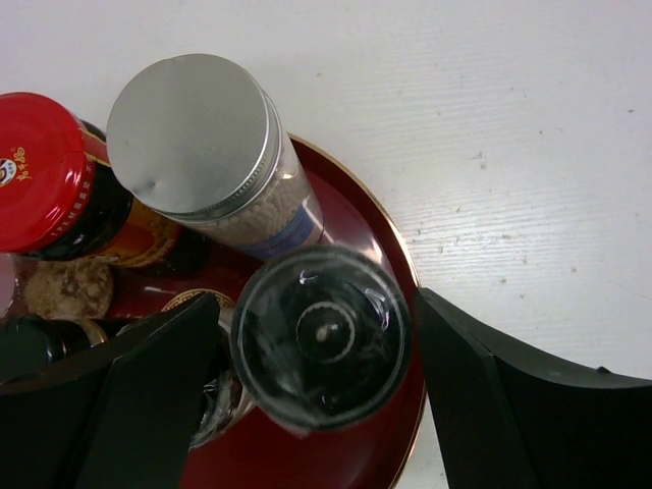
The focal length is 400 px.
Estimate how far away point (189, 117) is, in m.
0.131
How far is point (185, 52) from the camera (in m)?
0.311
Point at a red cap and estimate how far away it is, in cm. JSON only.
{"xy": [46, 167], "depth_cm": 15.2}
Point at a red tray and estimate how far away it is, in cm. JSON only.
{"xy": [257, 455], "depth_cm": 25.9}
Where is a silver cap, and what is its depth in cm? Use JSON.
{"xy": [194, 131], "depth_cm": 13.1}
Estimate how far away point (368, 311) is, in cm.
14.4
